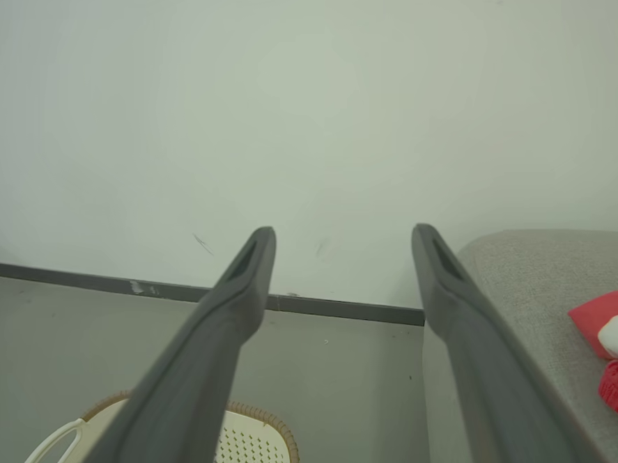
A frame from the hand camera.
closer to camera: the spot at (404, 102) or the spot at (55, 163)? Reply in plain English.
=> That's the spot at (404, 102).
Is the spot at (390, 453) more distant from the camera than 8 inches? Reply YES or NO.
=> YES.
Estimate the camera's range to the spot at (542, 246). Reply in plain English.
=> The spot at (542, 246) sits about 14.8 inches away.
